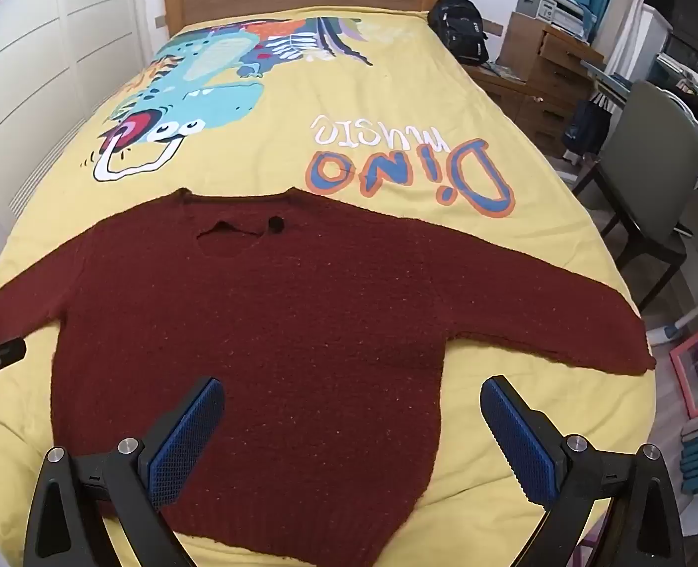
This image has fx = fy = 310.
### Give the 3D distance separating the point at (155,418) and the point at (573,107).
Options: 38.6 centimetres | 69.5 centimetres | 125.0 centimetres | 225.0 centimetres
225.0 centimetres

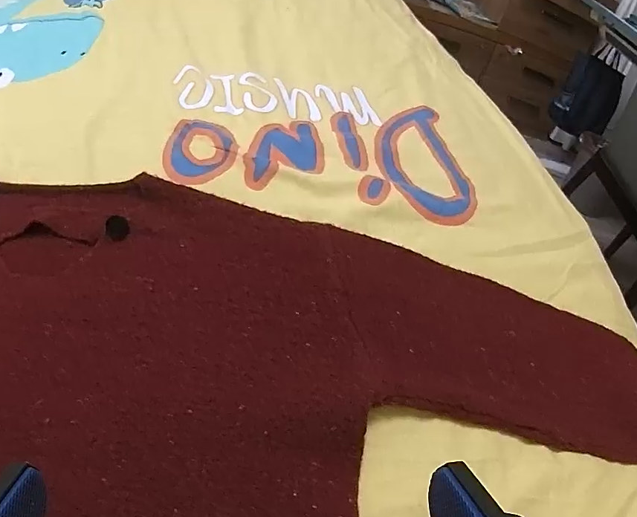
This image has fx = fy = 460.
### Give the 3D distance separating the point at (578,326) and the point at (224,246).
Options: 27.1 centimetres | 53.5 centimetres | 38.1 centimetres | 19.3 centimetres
38.1 centimetres

